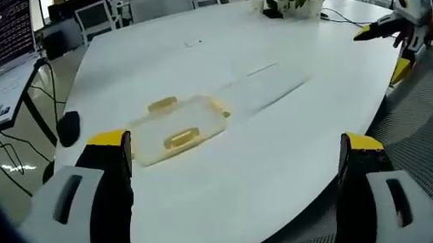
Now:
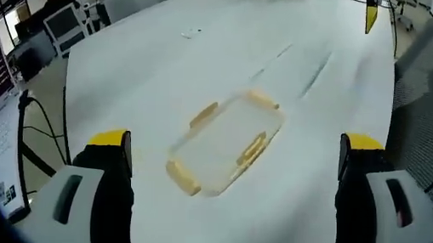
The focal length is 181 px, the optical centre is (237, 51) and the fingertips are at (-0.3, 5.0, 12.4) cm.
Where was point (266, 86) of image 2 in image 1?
[228, 96]
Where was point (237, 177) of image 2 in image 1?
[165, 158]
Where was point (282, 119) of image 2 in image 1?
[225, 125]
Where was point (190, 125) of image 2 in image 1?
[149, 109]
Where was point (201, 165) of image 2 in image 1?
[144, 141]
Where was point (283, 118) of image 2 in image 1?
[226, 125]
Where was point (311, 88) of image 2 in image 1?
[269, 106]
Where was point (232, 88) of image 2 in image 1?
[198, 91]
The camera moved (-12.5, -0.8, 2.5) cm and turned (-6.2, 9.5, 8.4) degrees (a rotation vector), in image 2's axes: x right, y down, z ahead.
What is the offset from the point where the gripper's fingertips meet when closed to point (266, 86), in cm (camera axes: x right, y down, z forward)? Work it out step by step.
In image 1: (228, 96)
Lens distortion: small
Without the rotation = (228, 96) rotated by (6.2, -9.5, -8.4) degrees = (203, 79)
Shift in x = 203 - 266 = -63 px
Pixels from centre = 203 - 237 = -34 px
Depth = (focal length · move right - pixels from centre · move ahead) / shift = (181 · (-12.5) - (-34) · 2.5) / (-63) = (-2262.5 - (-85)) / (-63) = -2177.5 / (-63) = 34.6 cm
Right of the camera ≈ 5.7 cm
Down from the camera ≈ 6.9 cm
Offset = (right, down, depth) - fingertips = (5.7, 6.9, 34.6) - (-0.3, 5.0, 12.4) = (6.0, 1.9, 22.2) cm
Is that point where the fingertips would close? no
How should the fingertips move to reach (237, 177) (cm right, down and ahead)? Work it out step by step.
In image 1: (165, 158)
Lens distortion: too large to triangulate
Depth ≈ 20.0 cm
Right of the camera ≈ 0.1 cm
Down from the camera ≈ 17.0 cm
Offset = (right, down, depth) - fingertips = (0.1, 17.0, 20.0) - (-0.3, 5.0, 12.4) = (0.4, 12.0, 7.6) cm
Is that point where the fingertips would close? no
